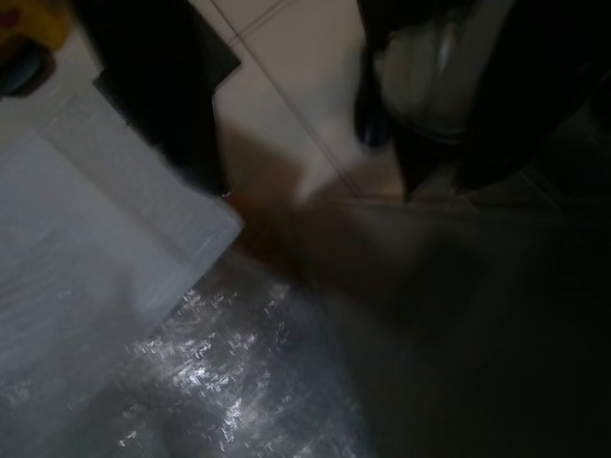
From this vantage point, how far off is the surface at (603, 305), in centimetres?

8.4

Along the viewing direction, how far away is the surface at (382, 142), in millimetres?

643

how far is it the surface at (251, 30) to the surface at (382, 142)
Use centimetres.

29.0

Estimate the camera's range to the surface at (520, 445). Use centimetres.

8.3

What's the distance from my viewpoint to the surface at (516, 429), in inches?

3.3

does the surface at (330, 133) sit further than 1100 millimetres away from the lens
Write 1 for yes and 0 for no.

0

